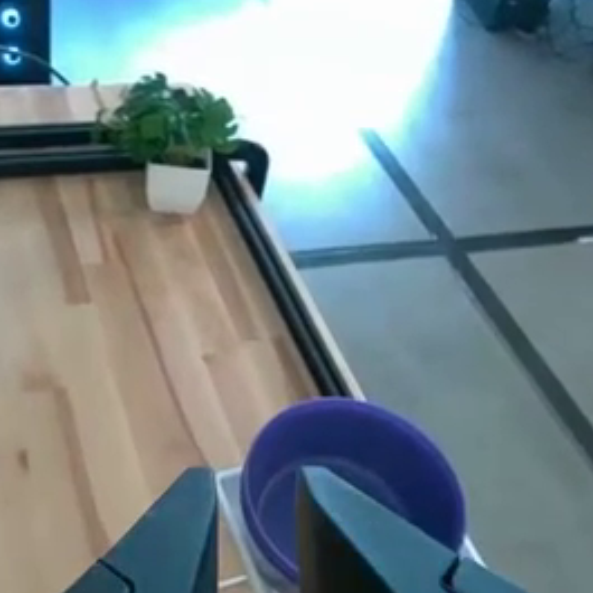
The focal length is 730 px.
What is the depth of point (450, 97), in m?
2.847
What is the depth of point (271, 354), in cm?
71.0
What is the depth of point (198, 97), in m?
0.742
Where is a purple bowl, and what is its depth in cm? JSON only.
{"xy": [336, 433], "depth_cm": 42.7}
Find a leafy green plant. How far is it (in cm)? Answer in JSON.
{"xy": [168, 126], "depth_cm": 72.0}
